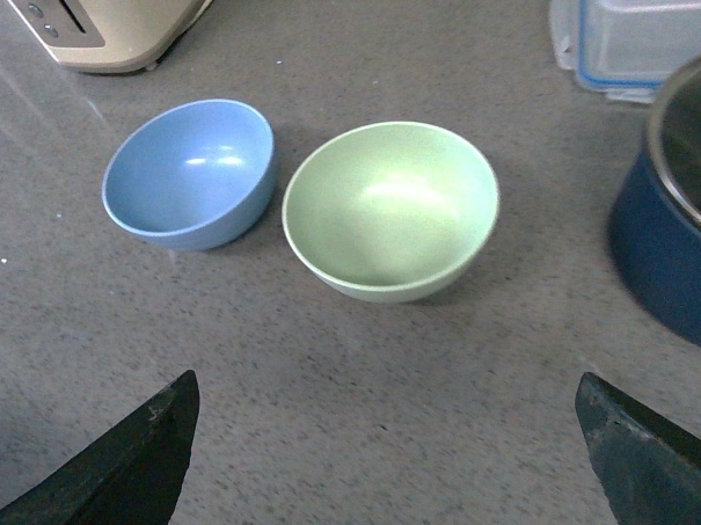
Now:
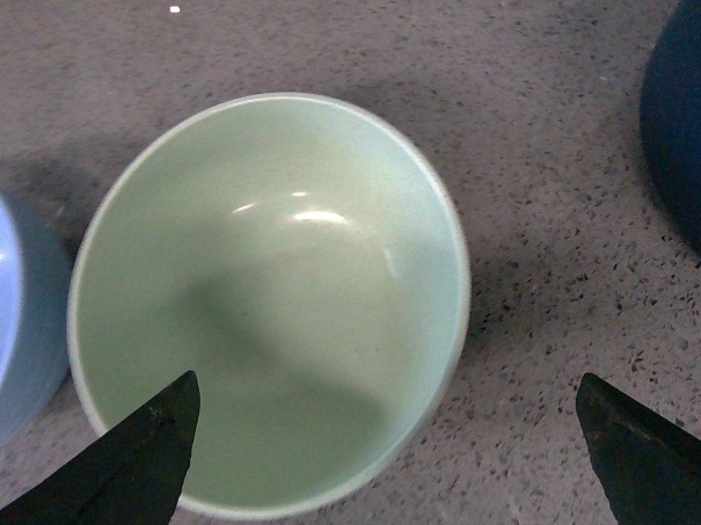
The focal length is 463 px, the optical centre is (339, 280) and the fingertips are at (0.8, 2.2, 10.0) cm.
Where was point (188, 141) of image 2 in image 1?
[373, 133]
